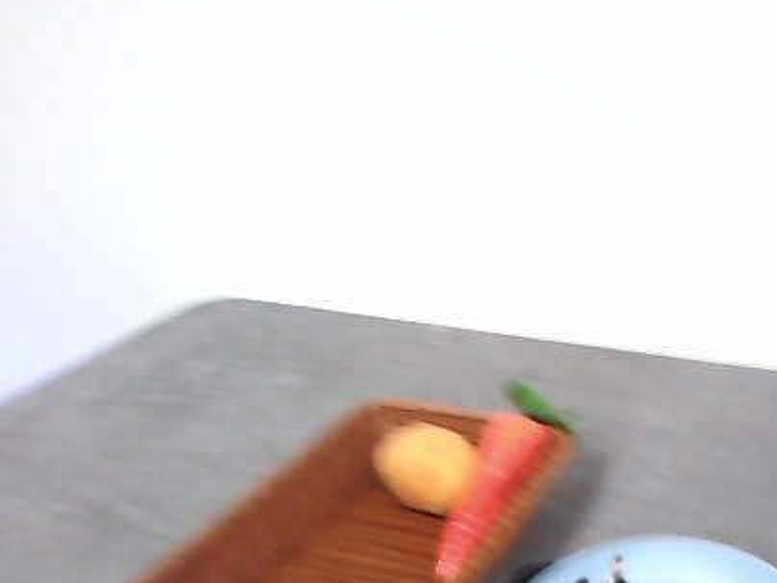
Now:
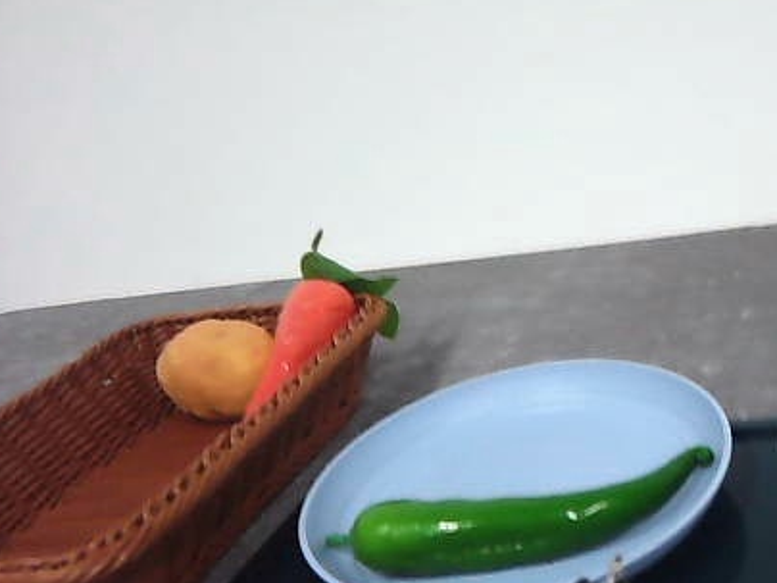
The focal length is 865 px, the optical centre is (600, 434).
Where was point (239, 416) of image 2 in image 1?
[440, 519]
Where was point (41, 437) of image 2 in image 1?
[289, 510]
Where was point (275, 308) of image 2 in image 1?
[479, 422]
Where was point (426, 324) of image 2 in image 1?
[589, 427]
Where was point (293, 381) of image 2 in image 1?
[495, 521]
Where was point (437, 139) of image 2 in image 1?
[626, 251]
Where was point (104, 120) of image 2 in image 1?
[344, 173]
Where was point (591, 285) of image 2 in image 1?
[737, 420]
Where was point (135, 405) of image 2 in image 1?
[354, 478]
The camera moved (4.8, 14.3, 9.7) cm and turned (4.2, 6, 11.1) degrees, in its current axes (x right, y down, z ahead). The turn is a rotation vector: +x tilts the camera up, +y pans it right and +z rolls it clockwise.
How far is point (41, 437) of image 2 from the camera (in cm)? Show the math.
Match in image 1: (289, 510)
Lens distortion: small
With the camera's turn undone = (289, 510) rotated by (-4.2, -6, -11.1) degrees = (207, 650)
Disparity in y = 650 - 437 = 213 px
Pixels from centre = 650 - 434 = 216 px
Depth = (focal length × move down - pixels from centre × move ahead) / disparity = (865 × 14.3 - 216 × 9.7) / 213 = (12369.5 - 2095.2) / 213 = 10274.3 / 213 = 48.2 cm
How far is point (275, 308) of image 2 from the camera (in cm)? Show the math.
Match in image 1: (479, 422)
Lens distortion: small
With the camera's turn undone = (479, 422) rotated by (-4.2, -6, -11.1) degrees = (391, 519)
Disparity in y = 519 - 308 = 211 px
Pixels from centre = 519 - 434 = 85 px
Depth = (focal length × move down - pixels from centre × move ahead) / disparity = (865 × 14.3 - 85 × 9.7) / 211 = (12369.5 - 824.5) / 211 = 11545 / 211 = 54.7 cm
